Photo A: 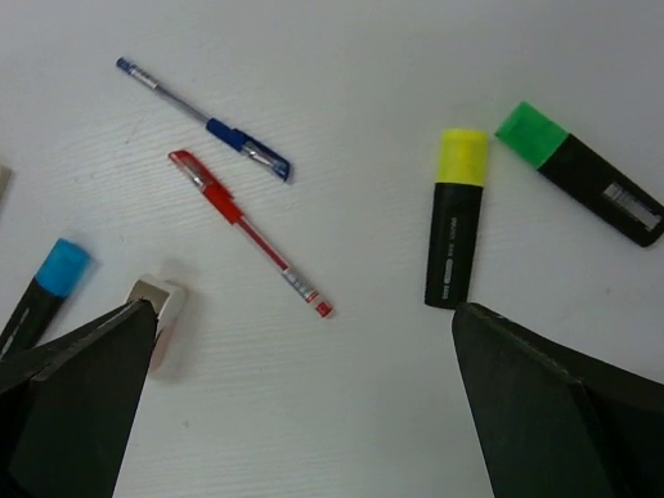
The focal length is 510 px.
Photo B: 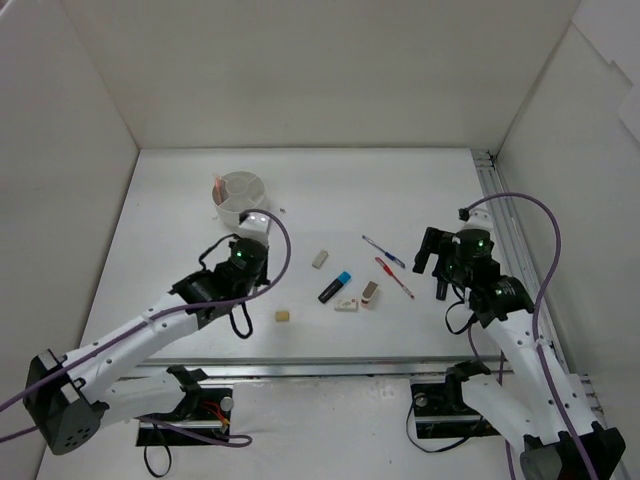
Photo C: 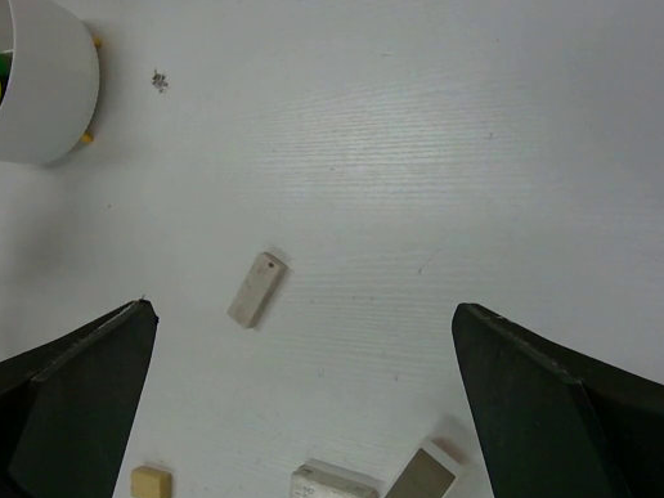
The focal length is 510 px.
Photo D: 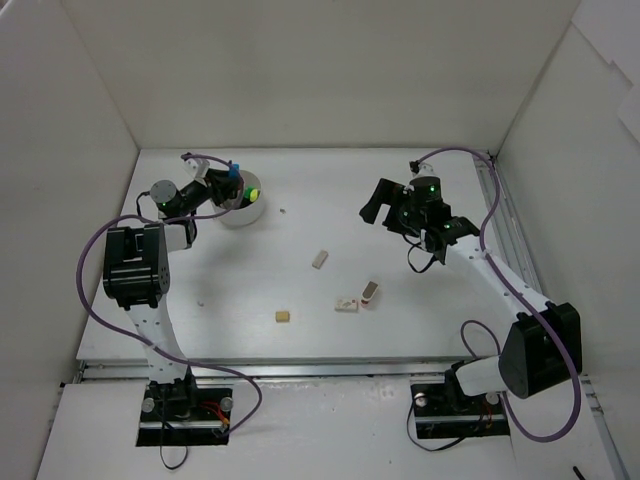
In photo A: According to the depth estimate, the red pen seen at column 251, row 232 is 32 cm from the camera.
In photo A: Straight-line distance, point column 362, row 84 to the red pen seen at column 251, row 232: 12 cm.
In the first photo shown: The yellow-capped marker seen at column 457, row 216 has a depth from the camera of 29 cm.
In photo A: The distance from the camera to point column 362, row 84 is 32 cm.
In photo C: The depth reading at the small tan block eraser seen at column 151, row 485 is 39 cm.
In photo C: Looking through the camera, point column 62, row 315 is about 46 cm away.
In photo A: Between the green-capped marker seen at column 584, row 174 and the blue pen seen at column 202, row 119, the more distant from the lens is the blue pen.
